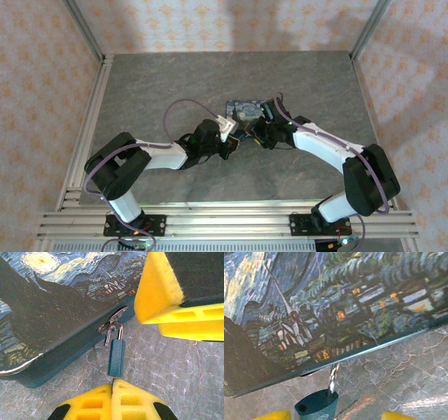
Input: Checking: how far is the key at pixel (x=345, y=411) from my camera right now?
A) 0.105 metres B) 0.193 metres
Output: B)
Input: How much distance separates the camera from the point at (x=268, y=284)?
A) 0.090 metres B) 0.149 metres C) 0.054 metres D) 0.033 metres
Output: A)
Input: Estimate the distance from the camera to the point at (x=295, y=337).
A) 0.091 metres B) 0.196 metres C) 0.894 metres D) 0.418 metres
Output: A)
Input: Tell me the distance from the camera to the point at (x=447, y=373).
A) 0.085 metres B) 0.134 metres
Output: B)
